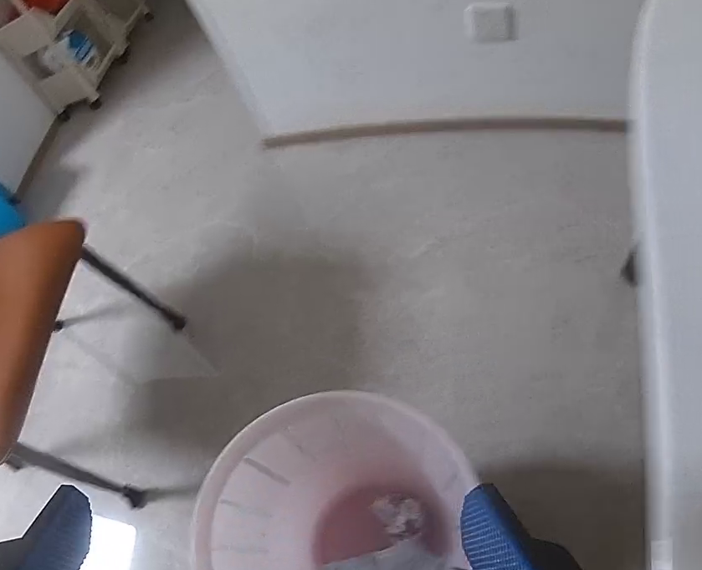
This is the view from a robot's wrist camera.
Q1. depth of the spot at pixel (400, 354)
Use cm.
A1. 104.0 centimetres.

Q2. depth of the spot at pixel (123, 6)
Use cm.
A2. 200.6 centimetres.

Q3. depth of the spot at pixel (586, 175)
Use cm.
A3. 116.2 centimetres.

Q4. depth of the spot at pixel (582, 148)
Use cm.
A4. 120.5 centimetres.

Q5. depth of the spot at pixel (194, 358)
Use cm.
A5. 114.7 centimetres.

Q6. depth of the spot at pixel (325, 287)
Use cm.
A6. 116.1 centimetres.

